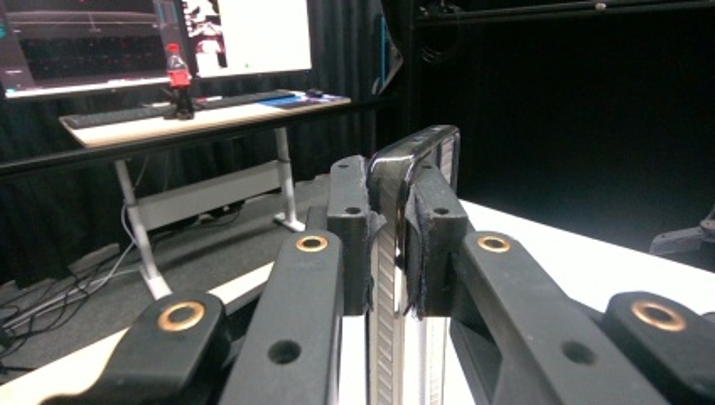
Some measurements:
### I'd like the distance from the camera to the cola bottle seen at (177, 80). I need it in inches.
~47.4 in

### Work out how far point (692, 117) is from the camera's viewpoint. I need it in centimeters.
~92.1 cm

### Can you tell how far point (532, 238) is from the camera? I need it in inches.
~23.5 in

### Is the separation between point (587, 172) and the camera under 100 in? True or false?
true

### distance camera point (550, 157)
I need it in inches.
~48.3 in

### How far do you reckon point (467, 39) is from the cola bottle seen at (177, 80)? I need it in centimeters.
~104.8 cm

